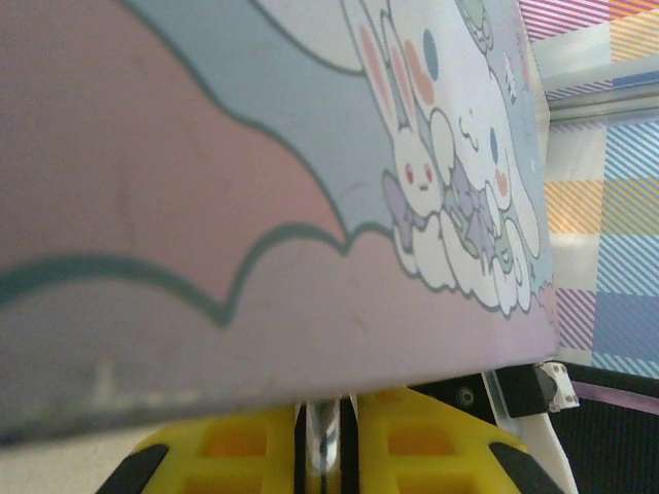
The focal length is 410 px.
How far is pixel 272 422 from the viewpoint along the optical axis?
0.070 meters

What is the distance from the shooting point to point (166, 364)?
3.8cm

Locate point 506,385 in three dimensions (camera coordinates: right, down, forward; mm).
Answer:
(82, 62, 181)

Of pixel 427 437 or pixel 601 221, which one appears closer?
pixel 427 437

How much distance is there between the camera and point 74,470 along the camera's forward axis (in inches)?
4.11

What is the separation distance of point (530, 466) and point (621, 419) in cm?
45.9

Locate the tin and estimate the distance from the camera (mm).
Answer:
[257,185], 46 mm

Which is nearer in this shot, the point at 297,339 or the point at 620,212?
the point at 297,339

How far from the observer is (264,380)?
0.145ft

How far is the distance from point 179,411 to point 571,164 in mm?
782

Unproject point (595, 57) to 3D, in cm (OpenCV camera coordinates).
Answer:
(37.0, -26.1, 54.4)

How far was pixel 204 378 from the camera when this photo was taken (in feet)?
0.132

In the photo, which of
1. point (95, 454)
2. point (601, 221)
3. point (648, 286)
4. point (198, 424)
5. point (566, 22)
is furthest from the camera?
point (601, 221)

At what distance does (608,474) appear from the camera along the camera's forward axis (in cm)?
39.6

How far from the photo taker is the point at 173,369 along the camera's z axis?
0.038m

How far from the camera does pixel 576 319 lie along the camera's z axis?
2.001ft

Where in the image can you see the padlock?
(326,429)

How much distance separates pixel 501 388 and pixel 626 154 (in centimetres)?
63.6
